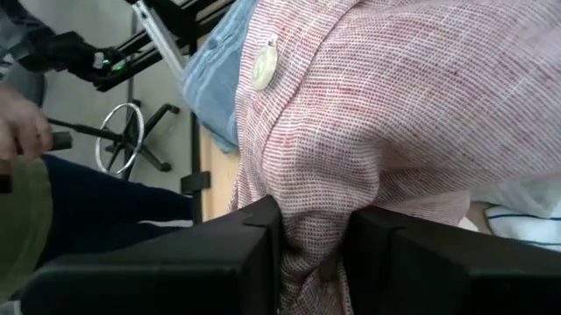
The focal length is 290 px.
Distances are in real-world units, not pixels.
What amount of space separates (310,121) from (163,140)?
181.7 centimetres

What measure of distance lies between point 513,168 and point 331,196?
0.184 ft

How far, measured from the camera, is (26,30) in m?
0.457

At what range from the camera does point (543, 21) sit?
7.9 cm

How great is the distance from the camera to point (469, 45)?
0.077 metres

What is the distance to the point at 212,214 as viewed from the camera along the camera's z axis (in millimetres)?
400

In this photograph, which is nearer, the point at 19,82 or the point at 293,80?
the point at 293,80

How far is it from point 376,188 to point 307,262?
30 millimetres

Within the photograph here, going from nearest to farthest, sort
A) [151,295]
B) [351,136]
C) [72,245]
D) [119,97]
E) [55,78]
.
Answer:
[151,295] → [351,136] → [72,245] → [119,97] → [55,78]

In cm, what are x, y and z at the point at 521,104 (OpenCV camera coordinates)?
(6.8, -1.5, 8.0)

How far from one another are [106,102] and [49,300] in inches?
97.82

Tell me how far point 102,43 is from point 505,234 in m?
2.963

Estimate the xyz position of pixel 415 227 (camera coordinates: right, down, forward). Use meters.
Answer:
(0.030, 0.015, 0.062)

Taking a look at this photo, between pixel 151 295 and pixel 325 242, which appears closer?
pixel 151 295

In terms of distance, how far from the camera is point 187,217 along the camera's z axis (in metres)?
1.194

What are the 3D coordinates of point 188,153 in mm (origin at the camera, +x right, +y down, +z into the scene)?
(-516, -31, 1609)

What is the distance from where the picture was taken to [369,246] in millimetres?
70

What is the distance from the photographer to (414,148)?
8.0cm

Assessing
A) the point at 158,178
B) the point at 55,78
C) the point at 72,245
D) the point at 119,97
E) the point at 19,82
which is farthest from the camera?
the point at 55,78

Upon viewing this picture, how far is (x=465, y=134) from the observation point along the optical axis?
7.9 cm

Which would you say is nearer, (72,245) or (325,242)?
(325,242)

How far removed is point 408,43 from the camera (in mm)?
76

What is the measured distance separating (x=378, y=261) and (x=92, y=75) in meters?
0.668
